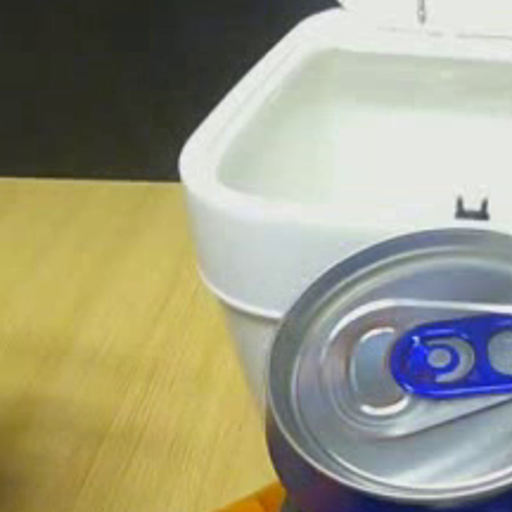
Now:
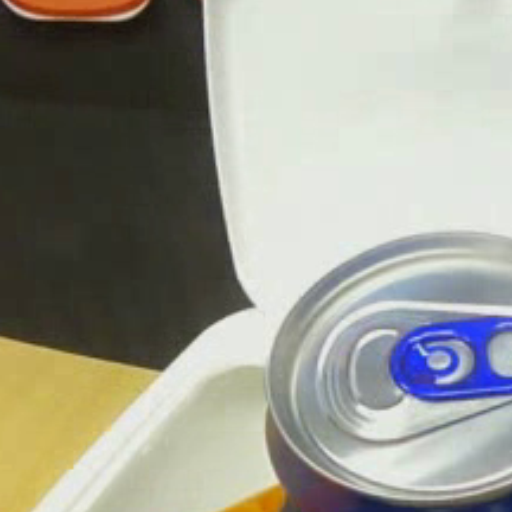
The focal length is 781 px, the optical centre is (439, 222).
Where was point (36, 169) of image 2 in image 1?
out of view
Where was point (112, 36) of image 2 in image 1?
out of view
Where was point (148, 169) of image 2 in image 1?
out of view
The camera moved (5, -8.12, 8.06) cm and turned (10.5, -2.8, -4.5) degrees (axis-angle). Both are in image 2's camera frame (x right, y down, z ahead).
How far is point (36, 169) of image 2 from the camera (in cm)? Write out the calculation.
In image 1: out of view, so can't triangulate
Estimated depth ~ 45.2 cm
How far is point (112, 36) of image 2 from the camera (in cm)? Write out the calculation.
In image 1: out of view, so can't triangulate
Estimated depth ~ 38.8 cm
